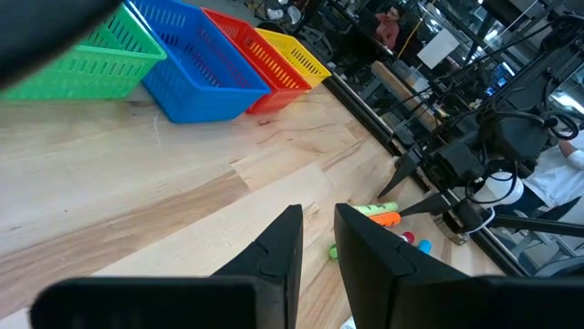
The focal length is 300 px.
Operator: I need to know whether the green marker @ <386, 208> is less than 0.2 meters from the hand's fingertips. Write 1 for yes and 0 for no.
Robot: 0
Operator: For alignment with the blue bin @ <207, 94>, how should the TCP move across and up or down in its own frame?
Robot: left: 0.087 meters, up: 0.027 meters
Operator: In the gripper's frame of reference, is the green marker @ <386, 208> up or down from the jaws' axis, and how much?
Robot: down: 0.144 meters
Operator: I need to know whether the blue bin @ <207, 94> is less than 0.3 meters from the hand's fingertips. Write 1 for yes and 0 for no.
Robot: 1
